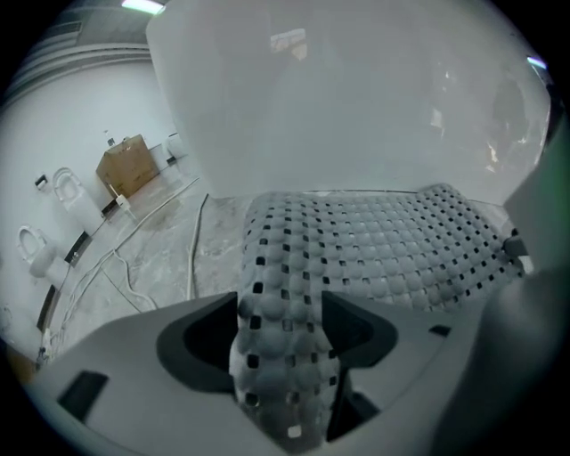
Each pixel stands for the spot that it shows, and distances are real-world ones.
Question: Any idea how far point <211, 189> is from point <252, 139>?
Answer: 20.5 cm

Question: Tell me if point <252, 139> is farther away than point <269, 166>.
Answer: no

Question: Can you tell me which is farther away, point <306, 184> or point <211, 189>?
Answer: point <211, 189>

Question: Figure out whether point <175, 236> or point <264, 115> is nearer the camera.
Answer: point <264, 115>

